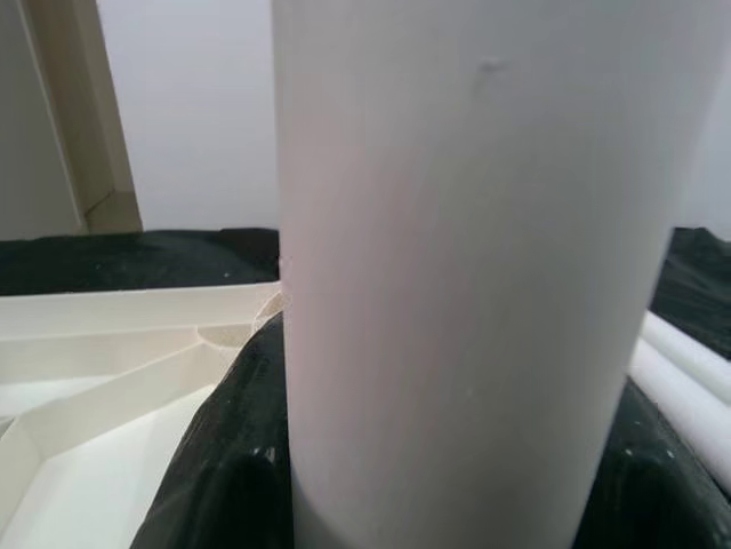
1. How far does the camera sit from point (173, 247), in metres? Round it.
It's about 0.47 metres away.
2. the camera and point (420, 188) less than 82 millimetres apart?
yes
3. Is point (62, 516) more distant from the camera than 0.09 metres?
yes
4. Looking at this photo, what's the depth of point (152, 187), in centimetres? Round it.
44 centimetres or so.
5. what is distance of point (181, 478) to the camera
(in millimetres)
Roughly 56 millimetres.
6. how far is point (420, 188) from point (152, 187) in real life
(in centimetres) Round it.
45 centimetres
